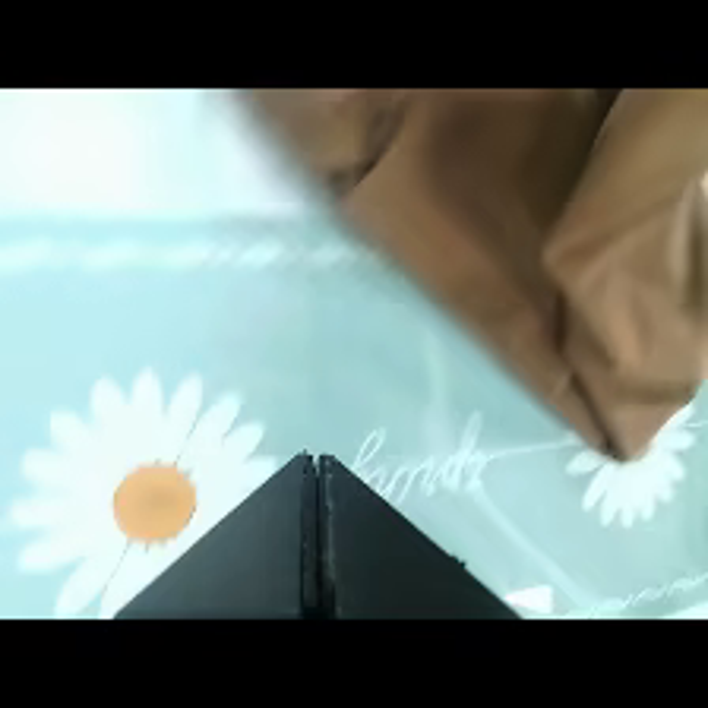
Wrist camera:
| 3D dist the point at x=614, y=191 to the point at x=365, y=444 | 179 millimeters |
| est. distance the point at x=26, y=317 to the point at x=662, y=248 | 318 millimeters |
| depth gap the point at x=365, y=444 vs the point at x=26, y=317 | 82 millimeters |
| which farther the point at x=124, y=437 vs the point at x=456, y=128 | the point at x=456, y=128 |
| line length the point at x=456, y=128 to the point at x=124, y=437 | 222 millimeters |
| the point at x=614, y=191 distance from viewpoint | 380 millimeters |
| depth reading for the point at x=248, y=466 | 358 millimeters |
